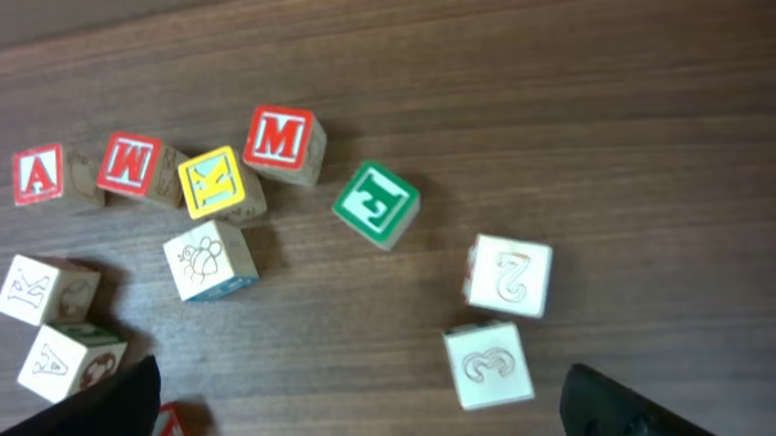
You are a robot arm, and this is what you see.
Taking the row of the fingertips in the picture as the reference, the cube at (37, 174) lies above it.
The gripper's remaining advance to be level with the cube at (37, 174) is 14.2 centimeters.
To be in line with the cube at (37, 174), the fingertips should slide 17.5 centimeters left.
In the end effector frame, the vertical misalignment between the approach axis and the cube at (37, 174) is 0.6 centimeters up.
